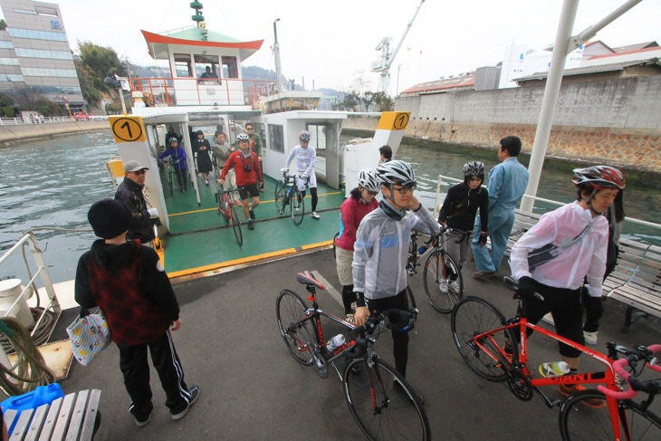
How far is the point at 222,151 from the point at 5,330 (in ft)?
26.4

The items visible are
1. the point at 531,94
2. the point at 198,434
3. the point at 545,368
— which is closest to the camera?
the point at 198,434

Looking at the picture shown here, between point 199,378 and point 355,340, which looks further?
point 199,378

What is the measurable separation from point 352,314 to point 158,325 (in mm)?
2009

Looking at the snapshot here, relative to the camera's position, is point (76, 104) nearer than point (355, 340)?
No

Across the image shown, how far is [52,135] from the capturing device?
124ft

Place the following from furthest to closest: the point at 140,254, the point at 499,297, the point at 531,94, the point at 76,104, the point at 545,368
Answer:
1. the point at 76,104
2. the point at 531,94
3. the point at 499,297
4. the point at 545,368
5. the point at 140,254

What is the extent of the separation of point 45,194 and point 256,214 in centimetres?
1268

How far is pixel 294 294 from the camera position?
2975 millimetres

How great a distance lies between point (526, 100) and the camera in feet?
72.5

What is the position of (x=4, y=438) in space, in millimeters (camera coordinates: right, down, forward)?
(-1312, 877, 1216)

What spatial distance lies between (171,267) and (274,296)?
2012 millimetres

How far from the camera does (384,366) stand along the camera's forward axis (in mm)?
2104

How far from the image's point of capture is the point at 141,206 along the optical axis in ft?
12.9

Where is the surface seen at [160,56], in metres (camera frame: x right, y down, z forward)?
(-6.74, -6.51, 12.02)

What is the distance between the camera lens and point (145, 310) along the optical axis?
2.15m

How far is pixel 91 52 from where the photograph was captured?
63406 mm

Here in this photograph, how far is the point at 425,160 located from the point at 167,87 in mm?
16828

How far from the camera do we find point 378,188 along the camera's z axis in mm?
2697

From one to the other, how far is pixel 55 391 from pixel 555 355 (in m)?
4.46

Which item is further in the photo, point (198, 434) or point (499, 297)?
point (499, 297)

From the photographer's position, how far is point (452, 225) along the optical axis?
3.93 meters

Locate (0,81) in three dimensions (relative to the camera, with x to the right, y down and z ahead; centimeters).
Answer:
(-5985, -2529, 5488)
